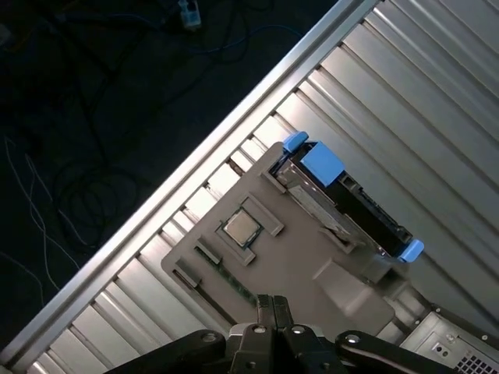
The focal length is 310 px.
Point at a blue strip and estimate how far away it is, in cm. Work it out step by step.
Position in the image: (321, 161)
Opposite edges: (310, 150), (337, 177)
Size in the image = √((337 - 310)² + (177 - 150)²) = 38 px
Physical size ≈ 2.6 cm
Distance from the camera = focal length × physical size / size in the image = 310 × 2.6 / 38 = 21.2 cm
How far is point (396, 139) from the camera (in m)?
0.37
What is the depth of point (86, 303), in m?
0.37
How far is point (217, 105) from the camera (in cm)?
120.1
